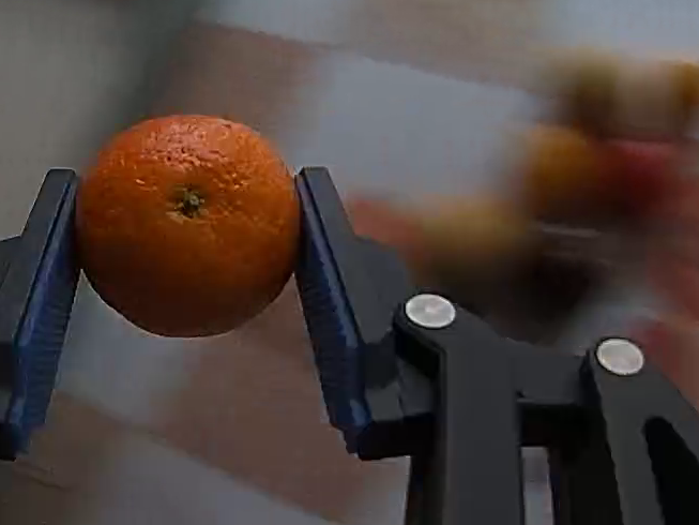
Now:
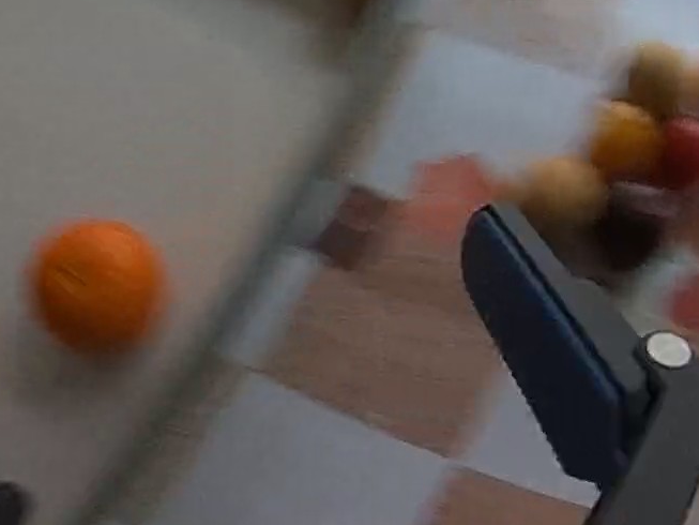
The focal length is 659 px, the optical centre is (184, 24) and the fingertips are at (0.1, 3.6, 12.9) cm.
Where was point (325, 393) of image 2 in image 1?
[212, 453]
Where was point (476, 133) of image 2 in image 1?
[380, 166]
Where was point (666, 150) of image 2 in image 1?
[607, 173]
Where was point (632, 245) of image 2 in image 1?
[563, 292]
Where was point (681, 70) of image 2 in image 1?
[621, 76]
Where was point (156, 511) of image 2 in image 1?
out of view
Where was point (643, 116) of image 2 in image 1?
[576, 135]
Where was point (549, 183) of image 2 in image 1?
[462, 224]
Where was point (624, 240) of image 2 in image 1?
[555, 287]
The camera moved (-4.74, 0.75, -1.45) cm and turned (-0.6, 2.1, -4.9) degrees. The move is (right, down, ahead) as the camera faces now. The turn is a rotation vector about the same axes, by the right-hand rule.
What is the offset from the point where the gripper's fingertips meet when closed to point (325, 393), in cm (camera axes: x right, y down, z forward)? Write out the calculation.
In image 1: (212, 453)
Lens distortion: too large to triangulate
Depth ≈ 16.2 cm
Right of the camera ≈ 4.0 cm
Down from the camera ≈ 10.4 cm
From the fingertips = (right, down, depth) - fingertips = (4.0, 10.4, 16.2) - (0.1, 3.6, 12.9) = (3.9, 6.8, 3.3) cm
Between the fingers? no
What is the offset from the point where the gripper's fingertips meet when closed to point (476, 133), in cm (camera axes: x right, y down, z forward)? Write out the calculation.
In image 1: (380, 166)
Lens distortion: too large to triangulate
Depth ≈ 19.4 cm
Right of the camera ≈ 9.4 cm
Down from the camera ≈ 3.5 cm
From the fingertips = (right, down, depth) - fingertips = (9.4, 3.5, 19.4) - (0.1, 3.6, 12.9) = (9.3, -0.1, 6.5) cm
Between the fingers? no
